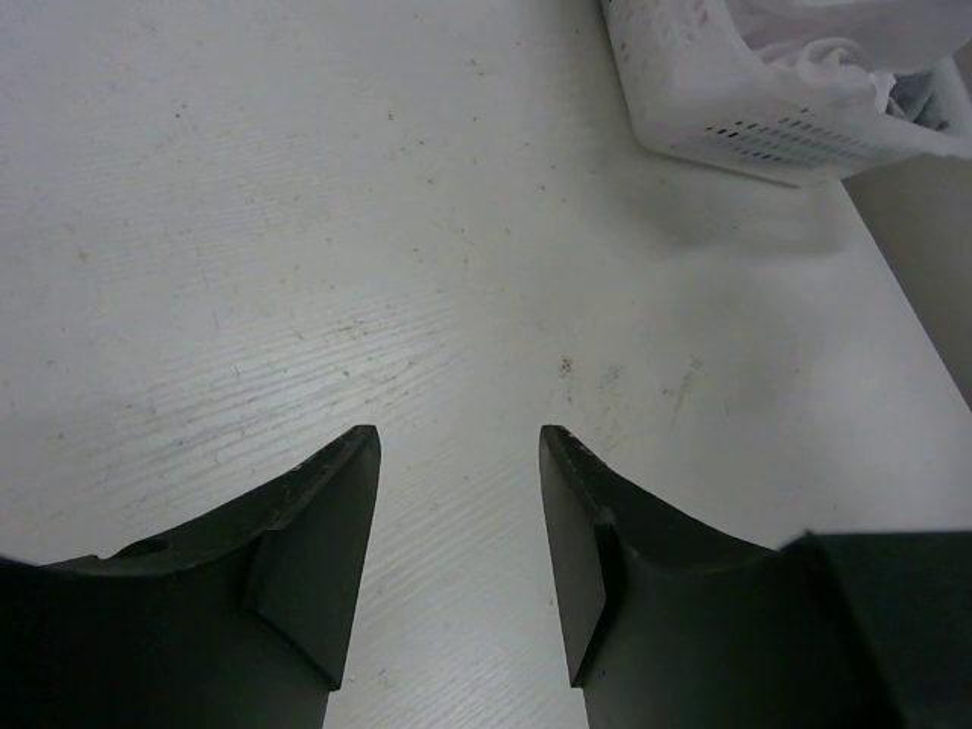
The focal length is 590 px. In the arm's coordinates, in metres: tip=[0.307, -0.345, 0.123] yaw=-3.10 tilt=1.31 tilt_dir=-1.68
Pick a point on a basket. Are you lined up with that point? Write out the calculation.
Basket: pixel (760, 137)
Spot straight below the gripper: (340, 505)
Gap right in the picture: about 0.230 m
Gap up in the picture: about 0.235 m
Picture right, in the arm's axes = (cos(yaw), sin(yaw)) = (cos(-3.10), sin(-3.10)) = (-0.999, -0.042)
Picture up, in the arm's axes = (-sin(yaw), cos(yaw)) = (0.042, -0.999)
Move = gap right * picture right + gap up * picture up = 0.230 * (-0.999, -0.042) + 0.235 * (0.042, -0.999) = (-0.220, -0.244) m
New position = tip + move = (0.307, -0.345) + (-0.220, -0.244) = (0.087, -0.589) m
Length of the move = sqrt((-0.220)^2 + (-0.244)^2) = 0.329 m
Lined up (within 0.02 m)? 0.329 >= 0.02, so no
